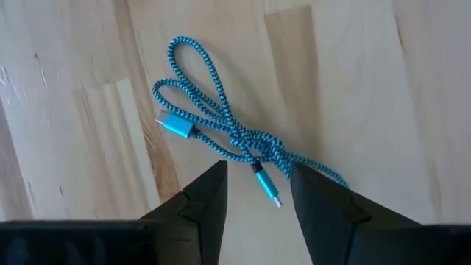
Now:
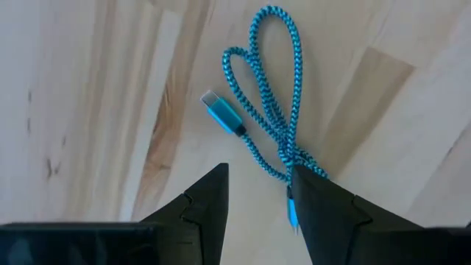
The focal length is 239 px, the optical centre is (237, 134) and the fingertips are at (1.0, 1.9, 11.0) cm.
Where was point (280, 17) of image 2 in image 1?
[184, 42]
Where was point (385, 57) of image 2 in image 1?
[282, 13]
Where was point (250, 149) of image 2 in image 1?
[208, 144]
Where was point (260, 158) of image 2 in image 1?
[221, 149]
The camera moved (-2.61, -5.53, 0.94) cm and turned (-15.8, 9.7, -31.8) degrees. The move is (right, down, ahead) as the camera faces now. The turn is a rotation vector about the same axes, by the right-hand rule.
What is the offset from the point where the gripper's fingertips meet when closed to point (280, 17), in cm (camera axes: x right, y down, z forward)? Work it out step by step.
Same point in image 1: (184, 42)
Lens distortion: small
Corrected for the turn = (184, 42) rotated by (15.8, -9.7, 31.8) degrees = (219, -78)
Disparity in y = -78 − 17 = -95 px
Pixels from centre = -78 − 134 = -212 px
Depth = (focal length × move down − pixels from centre × move ahead) / disparity = (239 × (-5.53) − (-212) × 0.94) / (-95) = (-1321.67 − (-199.28)) / (-95) = -1122.39 / (-95) = 11.8 cm
Right of the camera = (x − centre x) × depth / focal length = (280 − 237) × 11.8 / 239 = 2.1 cm
Down from the camera = (y − centre y) × depth / focal length = (17 − 134) × 11.8 / 239 = -5.8 cm
Offset = (right, down, depth) − fingertips = (2.1, -5.8, 11.8) − (1.0, 1.9, 11.0) = (1.1, -7.7, 0.8) cm
Between the fingers? no
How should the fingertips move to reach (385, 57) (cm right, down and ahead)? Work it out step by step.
Same point in image 1: (282, 13)
Lens distortion: small
Corrected for the turn = (282, 13) rotated by (15.8, -9.7, 31.8) degrees = (331, -34)
Disparity in y = -34 − 57 = -91 px
Pixels from centre = -34 − 134 = -168 px
Depth = (focal length × move down − pixels from centre × move ahead) / disparity = (239 × (-5.53) − (-168) × 0.94) / (-91) = (-1321.67 − (-157.92)) / (-91) = -1163.75 / (-91) = 12.8 cm
Right of the camera ≈ 8.1 cm
Down from the camera ≈ -4.2 cm
Offset = (right, down, depth) − fingertips = (8.1, -4.2, 12.8) − (1.0, 1.9, 11.0) = (7.1, -6.1, 1.8) cm
Between the fingers? no
